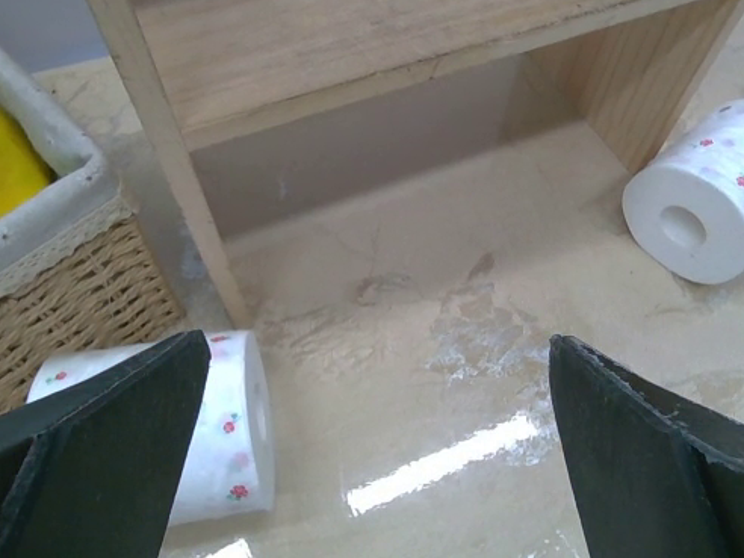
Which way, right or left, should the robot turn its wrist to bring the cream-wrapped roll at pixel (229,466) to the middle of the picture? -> left
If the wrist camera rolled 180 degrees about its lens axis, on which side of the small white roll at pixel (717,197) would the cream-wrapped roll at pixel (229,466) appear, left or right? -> right
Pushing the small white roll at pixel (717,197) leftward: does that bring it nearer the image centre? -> yes
